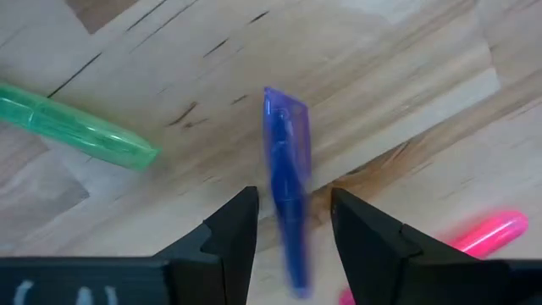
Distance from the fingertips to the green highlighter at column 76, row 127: 8.2 centimeters.
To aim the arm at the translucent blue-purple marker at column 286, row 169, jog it 0.6 centimeters to the left and 2.0 centimeters up.
